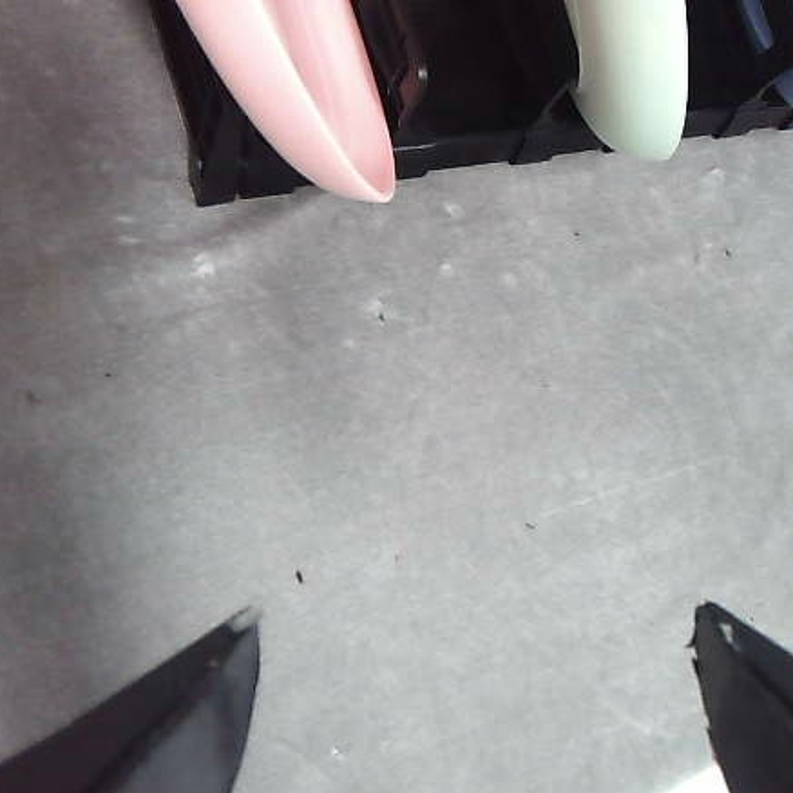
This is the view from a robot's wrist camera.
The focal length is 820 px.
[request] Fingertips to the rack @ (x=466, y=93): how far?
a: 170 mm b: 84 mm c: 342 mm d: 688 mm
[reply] c: 342 mm
